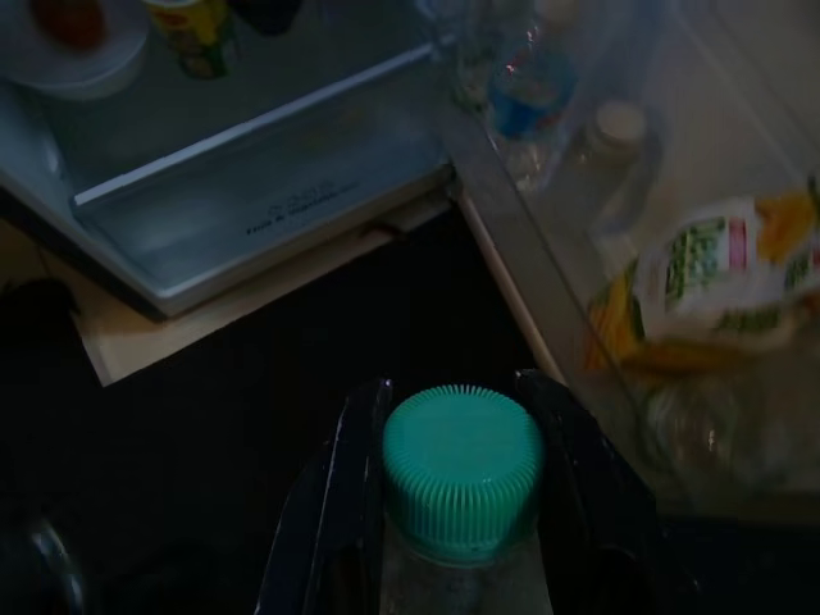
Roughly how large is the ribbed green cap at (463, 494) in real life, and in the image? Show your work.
True span ~ 3.1 cm
Endpoints: (463, 386), (463, 564)
Span in pixels = 564 - 386 = 178 px
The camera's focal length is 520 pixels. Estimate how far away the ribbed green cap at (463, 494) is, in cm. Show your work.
Depth = focal length * true span / span in pixels = 520 * 3.1 / 178 = 9.1 cm
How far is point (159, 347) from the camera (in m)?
0.706
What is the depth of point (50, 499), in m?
0.638
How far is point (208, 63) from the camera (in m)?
0.510
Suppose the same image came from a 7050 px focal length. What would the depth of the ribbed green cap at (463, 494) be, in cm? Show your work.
Depth = focal length * true span / span in pixels = 7050 * 3.1 / 178 = 122.8 cm
